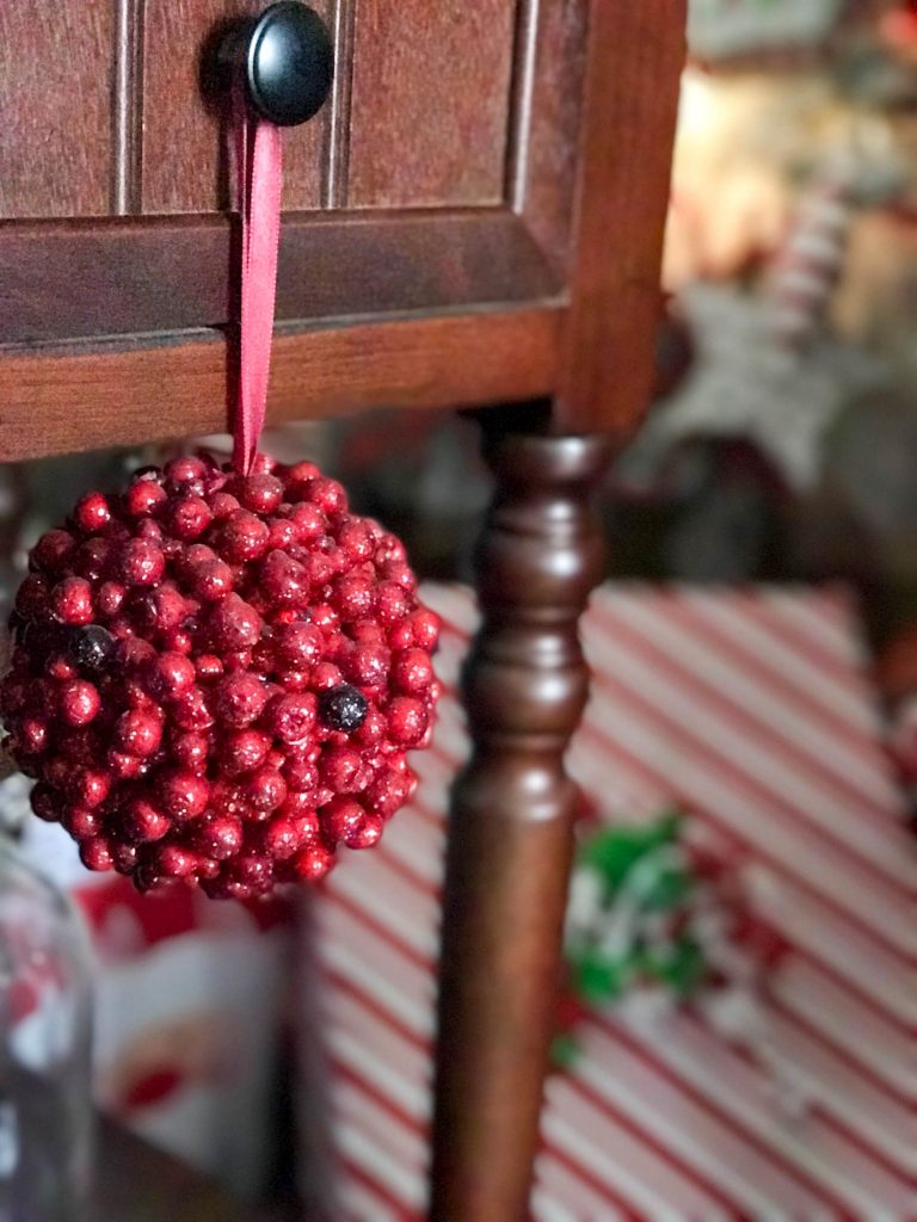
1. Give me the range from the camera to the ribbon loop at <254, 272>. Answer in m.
Somewhere near 0.67 m.
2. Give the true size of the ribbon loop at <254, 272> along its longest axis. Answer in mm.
I'd guess 105 mm.
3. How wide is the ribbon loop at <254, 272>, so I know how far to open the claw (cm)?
About 1 cm, judging by the image.
